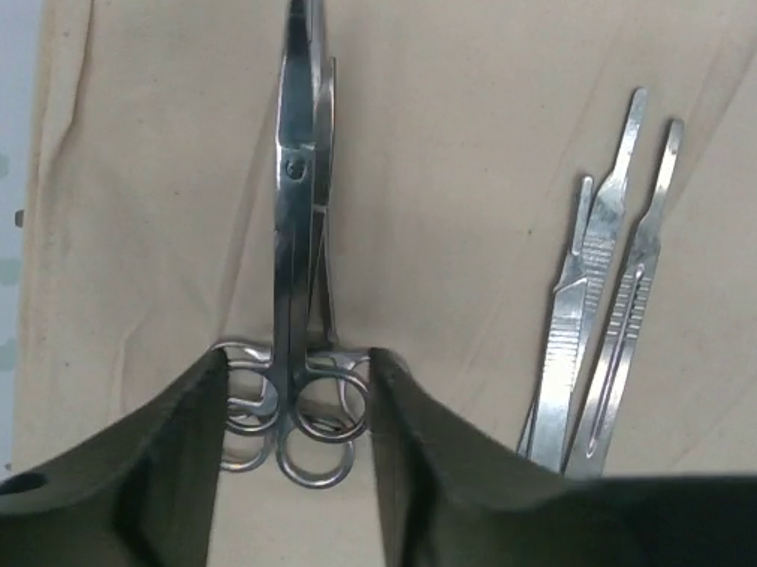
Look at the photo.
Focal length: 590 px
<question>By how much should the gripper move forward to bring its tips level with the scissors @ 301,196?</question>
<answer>4.6 centimetres</answer>
